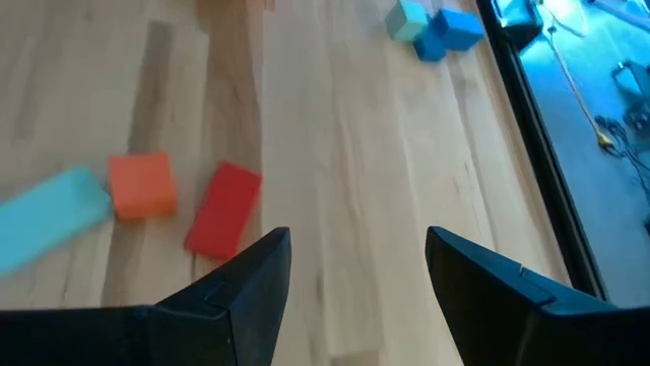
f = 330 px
Which is nearer the gripper: the orange block at pixel (142, 185), or the teal bar?
Answer:
the orange block
Tell me whether the red block at pixel (224, 207) is left or right of the end effector.
Answer:
left
Would a 4 centimetres advance of the TCP along its approach vector fall short of the red block at pixel (224, 207)? (yes/no)
Answer:
yes
